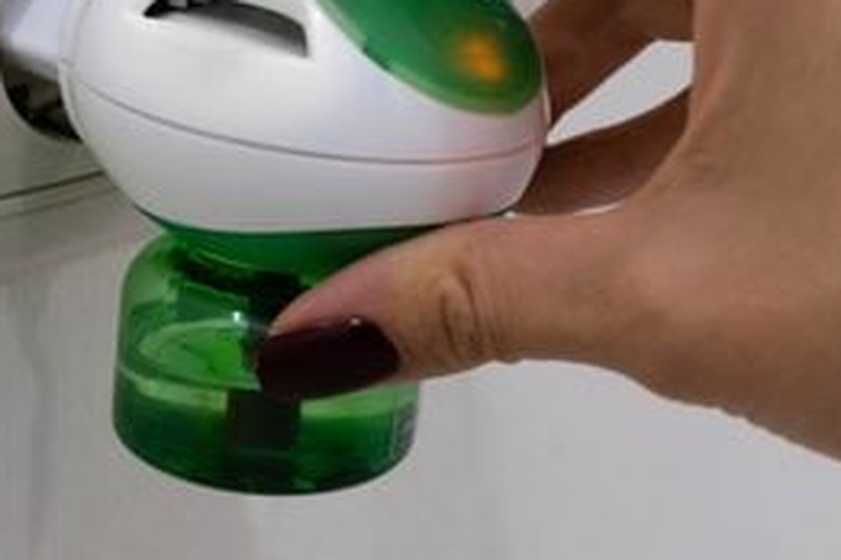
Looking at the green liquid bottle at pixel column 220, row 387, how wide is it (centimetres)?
Around 4.7 centimeters

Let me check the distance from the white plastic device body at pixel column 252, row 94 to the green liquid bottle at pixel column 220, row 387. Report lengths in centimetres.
Around 5.6 centimeters

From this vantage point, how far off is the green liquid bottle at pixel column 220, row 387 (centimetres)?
Around 49.1 centimeters

